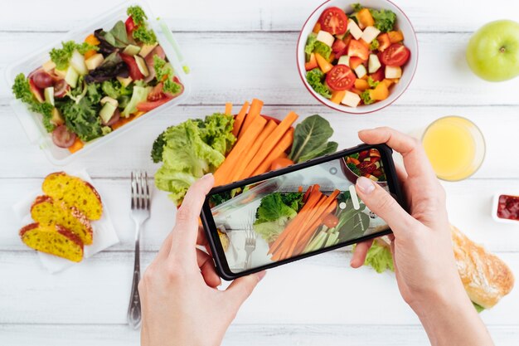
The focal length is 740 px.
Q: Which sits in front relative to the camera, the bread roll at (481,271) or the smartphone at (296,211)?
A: The smartphone
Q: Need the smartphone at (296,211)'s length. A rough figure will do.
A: Approx. 17 centimeters
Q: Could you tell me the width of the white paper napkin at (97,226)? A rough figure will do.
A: Approx. 11 centimeters
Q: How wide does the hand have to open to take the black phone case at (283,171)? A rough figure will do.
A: Approx. 8 centimeters
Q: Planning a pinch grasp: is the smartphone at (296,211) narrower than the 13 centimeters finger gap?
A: Yep
